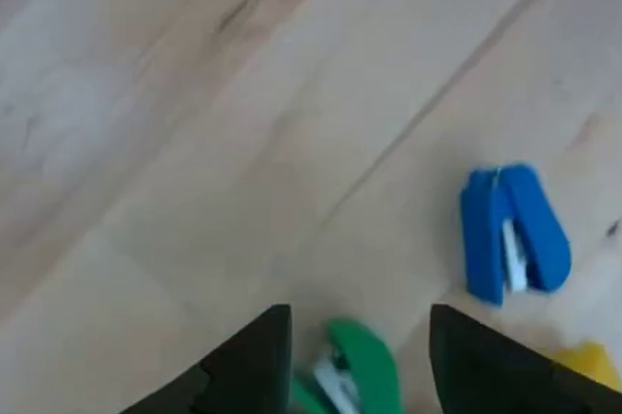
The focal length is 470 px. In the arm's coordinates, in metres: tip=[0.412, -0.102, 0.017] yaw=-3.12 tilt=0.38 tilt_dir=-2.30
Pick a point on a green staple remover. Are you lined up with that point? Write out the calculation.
Green staple remover: pixel (364, 410)
Going straight down, the gripper lands at: (333, 303)
Offset right in the picture ≈ 0.003 m
Offset up in the picture ≈ -0.026 m
Picture right, in the arm's axes = (cos(yaw), sin(yaw)) = (cos(-3.12), sin(-3.12)) = (-1.000, -0.022)
Picture up, in the arm's axes = (-sin(yaw), cos(yaw)) = (0.022, -1.000)
Move = offset right × picture right + offset up × picture up = 0.003 × (-1.000, -0.022) + (-0.026) × (0.022, -1.000) = (-0.004, 0.026) m
Goal = tip + move = (0.412, -0.102) + (-0.004, 0.026) = (0.408, -0.076) m
Distance to move = √((-0.004)² + 0.026²) = 0.026 m
Lined up (within 0.02 m)? 0.026 ≥ 0.02, so no
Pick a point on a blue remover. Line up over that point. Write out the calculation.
Blue remover: pixel (513, 252)
Going straight down, the gripper lands at: (333, 303)
Offset right in the picture ≈ 0.048 m
Offset up in the picture ≈ 0.014 m
Picture right, in the arm's axes = (cos(yaw), sin(yaw)) = (cos(-3.12), sin(-3.12)) = (-1.000, -0.022)
Picture up, in the arm's axes = (-sin(yaw), cos(yaw)) = (0.022, -1.000)
Move = offset right × picture right + offset up × picture up = 0.048 × (-1.000, -0.022) + 0.014 × (0.022, -1.000) = (-0.048, -0.015) m
Goal = tip + move = (0.412, -0.102) + (-0.048, -0.015) = (0.364, -0.117) m
Distance to move = √((-0.048)² + (-0.015)²) = 0.050 m
Lined up before the move (within 0.02 m)? 0.050 ≥ 0.02, so no
